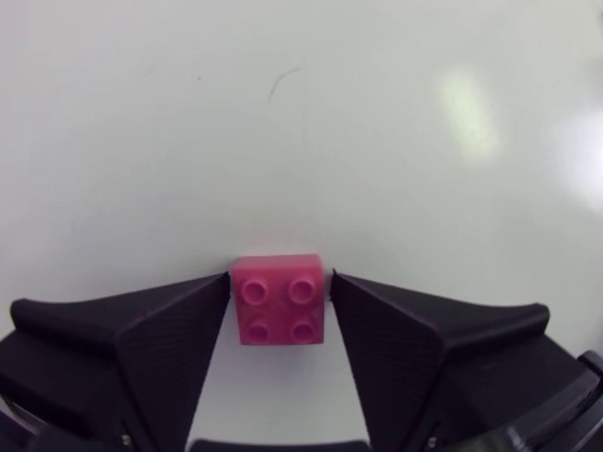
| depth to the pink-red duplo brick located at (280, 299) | 4 in |
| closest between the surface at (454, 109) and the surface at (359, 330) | the surface at (359, 330) |
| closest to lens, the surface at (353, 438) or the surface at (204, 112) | the surface at (204, 112) |
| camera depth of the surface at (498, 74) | 4 in |
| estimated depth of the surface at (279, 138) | 4 in |
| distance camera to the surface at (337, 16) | 4 in |
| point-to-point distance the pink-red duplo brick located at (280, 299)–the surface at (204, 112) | 3 in |
